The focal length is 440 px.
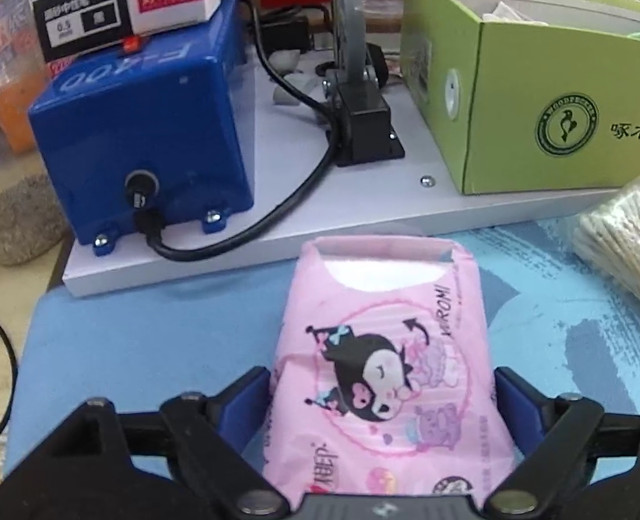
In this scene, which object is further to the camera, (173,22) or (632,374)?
(173,22)

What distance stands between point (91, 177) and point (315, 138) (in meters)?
0.131

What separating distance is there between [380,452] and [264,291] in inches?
4.04

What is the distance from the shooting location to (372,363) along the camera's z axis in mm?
125

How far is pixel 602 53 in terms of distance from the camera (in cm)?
14.7

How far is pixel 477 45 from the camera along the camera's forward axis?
0.497 feet

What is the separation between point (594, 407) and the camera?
0.272ft

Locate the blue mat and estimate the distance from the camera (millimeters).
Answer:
(143,335), 184 millimeters

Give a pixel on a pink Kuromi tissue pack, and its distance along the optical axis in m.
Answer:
(376, 347), 0.128 m

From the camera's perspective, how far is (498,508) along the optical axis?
5.4 cm

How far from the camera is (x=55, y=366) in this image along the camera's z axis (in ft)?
0.577

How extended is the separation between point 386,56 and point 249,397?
0.278 m

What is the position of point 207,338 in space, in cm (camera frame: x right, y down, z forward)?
(-4.9, 3.3, 18.0)

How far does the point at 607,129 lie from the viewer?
17.7cm

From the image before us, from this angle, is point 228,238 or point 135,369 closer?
point 135,369

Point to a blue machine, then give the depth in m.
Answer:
(143,132), 0.174 m

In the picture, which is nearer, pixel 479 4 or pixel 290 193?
pixel 290 193

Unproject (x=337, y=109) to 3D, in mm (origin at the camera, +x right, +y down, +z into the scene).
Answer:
(8, -86, 238)

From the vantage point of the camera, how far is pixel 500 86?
0.163 metres
